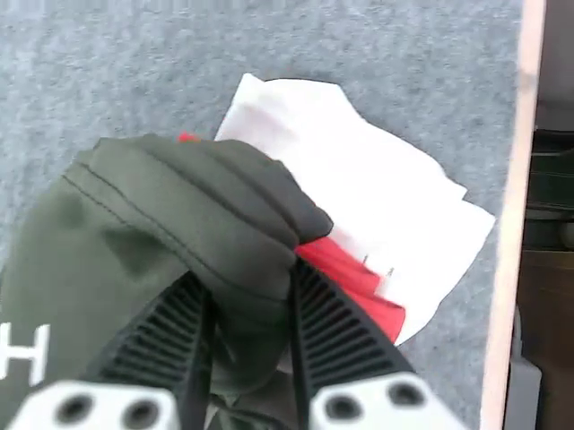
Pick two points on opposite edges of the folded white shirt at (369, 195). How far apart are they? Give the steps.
Real size ≈ 14.9 cm
Edge pixels: (268, 80), (452, 288)
Size in pixels = √((452 − 268)² + (288 − 80)²) = 278 px
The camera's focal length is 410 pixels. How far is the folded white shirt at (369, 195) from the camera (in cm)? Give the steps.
Depth = focal length × real size / size in pixels = 410 × 14.9 / 278 = 22.0 cm
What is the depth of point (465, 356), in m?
0.217
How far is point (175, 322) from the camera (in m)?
0.098
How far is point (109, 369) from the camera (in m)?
0.084
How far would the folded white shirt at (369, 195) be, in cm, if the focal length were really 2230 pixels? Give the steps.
Depth = focal length × real size / size in pixels = 2230 × 14.9 / 278 = 119.5 cm
